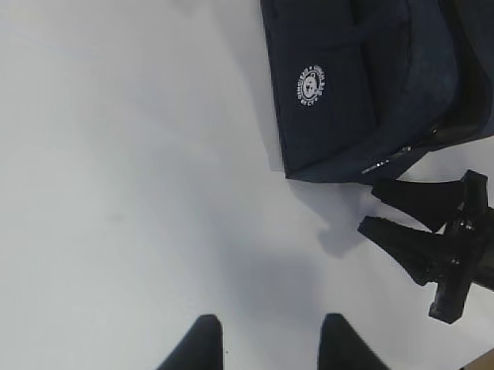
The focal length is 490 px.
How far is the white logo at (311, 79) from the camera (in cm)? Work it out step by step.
Real size: about 3.3 cm
Edges: (305, 105), (316, 65)
Size in the image = sqrt((316 - 305)^2 + (105 - 65)^2) = 41 px
Distance = focal length * real size / size in the image = 490 * 3.3 / 41 = 39.4 cm
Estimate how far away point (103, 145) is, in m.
0.435
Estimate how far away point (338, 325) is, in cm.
11.1
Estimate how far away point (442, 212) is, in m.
0.371
